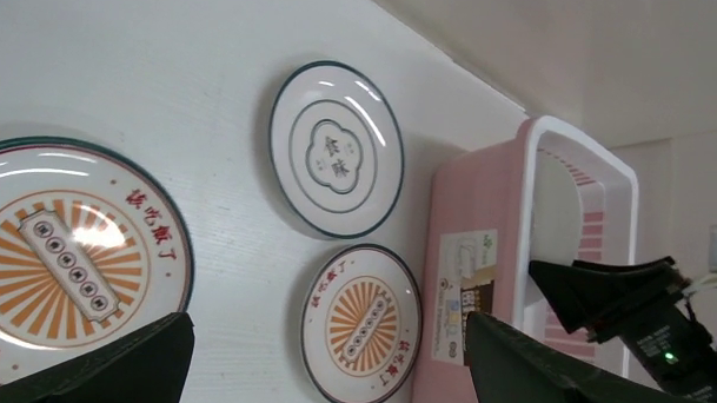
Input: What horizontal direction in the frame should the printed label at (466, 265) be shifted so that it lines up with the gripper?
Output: left
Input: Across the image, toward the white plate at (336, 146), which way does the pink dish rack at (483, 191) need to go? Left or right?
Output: left
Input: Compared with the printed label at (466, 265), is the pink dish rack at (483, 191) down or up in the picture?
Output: up
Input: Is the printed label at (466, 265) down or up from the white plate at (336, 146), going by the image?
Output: down
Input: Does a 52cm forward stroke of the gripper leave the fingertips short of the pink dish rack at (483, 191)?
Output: Nope.
